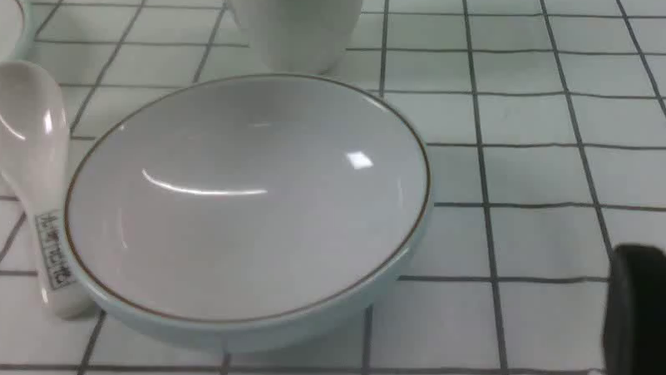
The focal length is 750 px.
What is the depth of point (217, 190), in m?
0.329
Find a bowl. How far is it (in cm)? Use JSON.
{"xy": [248, 199], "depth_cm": 32.7}
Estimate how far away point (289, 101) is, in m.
0.327
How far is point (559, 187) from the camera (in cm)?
34.1
